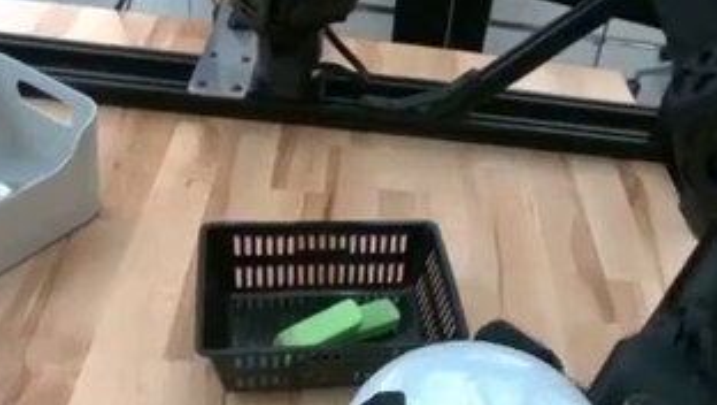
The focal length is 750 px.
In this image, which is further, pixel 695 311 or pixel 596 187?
pixel 596 187

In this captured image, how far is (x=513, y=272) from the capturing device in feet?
1.821

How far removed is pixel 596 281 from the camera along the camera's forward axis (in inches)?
21.74

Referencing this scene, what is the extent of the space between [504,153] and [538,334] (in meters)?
0.224

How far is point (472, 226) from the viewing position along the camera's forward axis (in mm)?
595

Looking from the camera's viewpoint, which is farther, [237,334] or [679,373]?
[237,334]

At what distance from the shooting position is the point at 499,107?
71.0cm

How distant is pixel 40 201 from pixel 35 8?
1.186 ft

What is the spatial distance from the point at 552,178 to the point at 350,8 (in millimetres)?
225

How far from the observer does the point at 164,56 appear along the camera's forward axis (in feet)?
2.403

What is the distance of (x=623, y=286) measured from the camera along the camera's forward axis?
55.2 cm

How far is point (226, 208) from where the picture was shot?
23.23 inches

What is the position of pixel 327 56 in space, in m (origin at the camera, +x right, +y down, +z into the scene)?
(-0.027, -0.140, 0.758)

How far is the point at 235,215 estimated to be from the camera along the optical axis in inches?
22.97

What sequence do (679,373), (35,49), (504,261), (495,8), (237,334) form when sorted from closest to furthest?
1. (679,373)
2. (237,334)
3. (504,261)
4. (35,49)
5. (495,8)

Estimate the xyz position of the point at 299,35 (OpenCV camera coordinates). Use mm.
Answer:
(-46, -137, 651)

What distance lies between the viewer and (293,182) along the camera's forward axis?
62.1 centimetres

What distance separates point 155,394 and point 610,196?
413mm

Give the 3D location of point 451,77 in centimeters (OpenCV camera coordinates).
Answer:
(9.6, -12.5, 76.3)

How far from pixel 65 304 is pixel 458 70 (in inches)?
17.78

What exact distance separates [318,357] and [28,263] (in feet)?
0.730

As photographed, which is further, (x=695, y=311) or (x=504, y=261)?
(x=504, y=261)

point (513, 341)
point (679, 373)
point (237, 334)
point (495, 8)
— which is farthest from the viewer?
point (495, 8)
